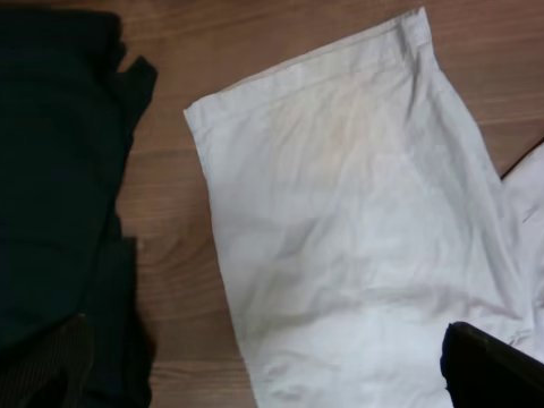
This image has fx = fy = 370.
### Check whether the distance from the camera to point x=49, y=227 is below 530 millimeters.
yes

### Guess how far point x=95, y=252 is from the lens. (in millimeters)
351 millimeters

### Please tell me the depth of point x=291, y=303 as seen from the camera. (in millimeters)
368 millimeters

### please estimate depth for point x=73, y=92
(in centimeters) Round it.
35 centimeters

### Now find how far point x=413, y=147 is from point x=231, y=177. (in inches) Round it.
7 inches

